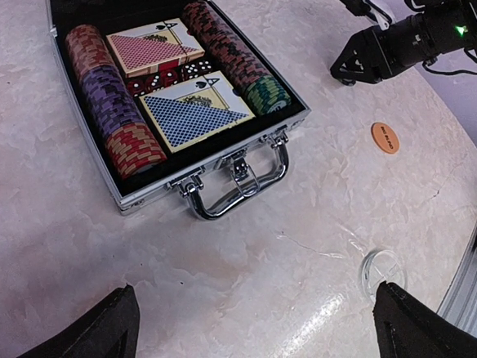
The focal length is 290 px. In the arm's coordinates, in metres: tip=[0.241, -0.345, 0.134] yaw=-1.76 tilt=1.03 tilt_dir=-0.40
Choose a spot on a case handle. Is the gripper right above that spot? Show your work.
Case handle: pixel (242, 173)
Spot straight below the gripper: (199, 310)
Gap right in the image ~ 0.028 m
Gap up in the image ~ 0.112 m
Image right, in the arm's axes = (cos(yaw), sin(yaw)) = (cos(-1.76), sin(-1.76)) = (-0.188, -0.982)
Image up, in the arm's axes = (-sin(yaw), cos(yaw)) = (0.982, -0.188)
Move = gap right * image right + gap up * image up = 0.028 * (-0.188, -0.982) + 0.112 * (0.982, -0.188) = (0.105, -0.049) m
Target = tip + move = (0.241, -0.345) + (0.105, -0.049) = (0.346, -0.394) m
Length of the move = sqrt(0.105**2 + (-0.049)**2) = 0.116 m
Lined up (within 0.02 m)? 0.116 >= 0.02, so no
